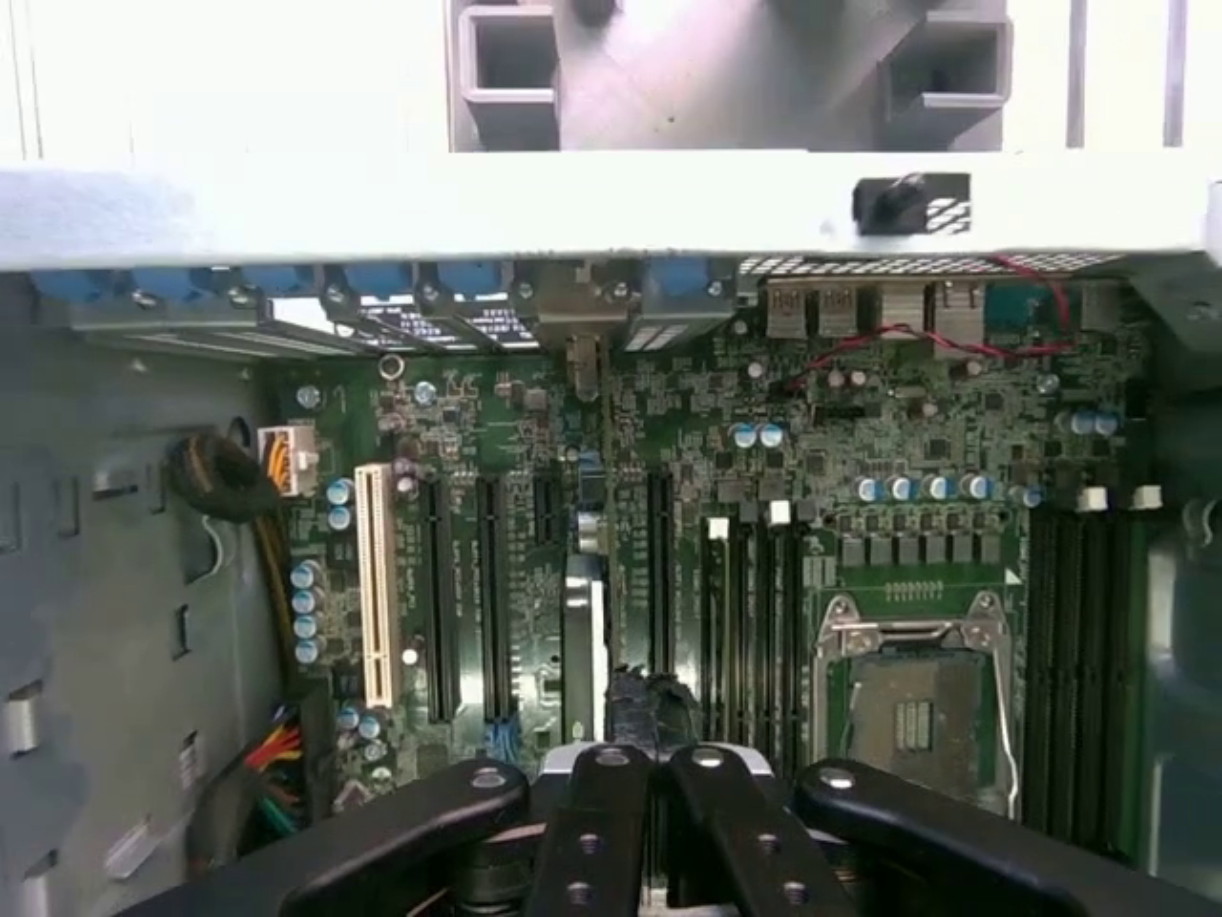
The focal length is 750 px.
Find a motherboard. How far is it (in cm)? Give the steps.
Position in the image: (783, 516)
Endpoints: (293, 542), (1116, 551)
Apparent size = √((1116 − 293)² + (551 − 542)²) = 823 px
Physical size ≈ 30.5 cm
Depth = focal length × physical size ÷ apparent size = 750 × 30.5 ÷ 823 = 27.8 cm
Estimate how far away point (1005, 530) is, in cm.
28.0
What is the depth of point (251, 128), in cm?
27.8
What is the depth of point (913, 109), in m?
0.256
